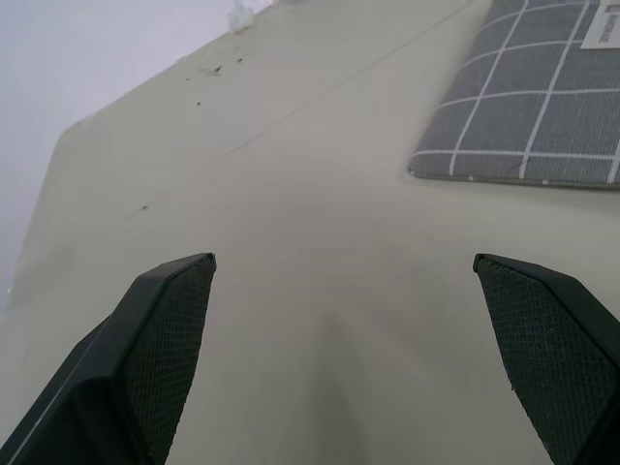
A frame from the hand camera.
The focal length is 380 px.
(1) farther from camera: the surface at [468, 140] than the surface at [160, 297]? Answer yes or no.
Solution: Yes
(2) Let me know the depth of the surface at [372, 92].
Solution: 0.288 m
(3) What distance is the surface at [486, 200] from the camera at?
Solution: 0.172 m
(4) Based on this photo, what's the distance between the surface at [464, 177] and the surface at [468, 140]?
Solution: 0.024 m
(5) What is the true 3D distance from the surface at [478, 112] to the surface at [486, 200]?
Solution: 0.065 m
(6) The surface at [478, 112] — depth?
Solution: 0.209 m
(7) Estimate how far from the lens the surface at [325, 402] is.
Solution: 0.132 m
(8) How far away does the surface at [464, 177] sit from the point where this was shot?
Solution: 0.188 m
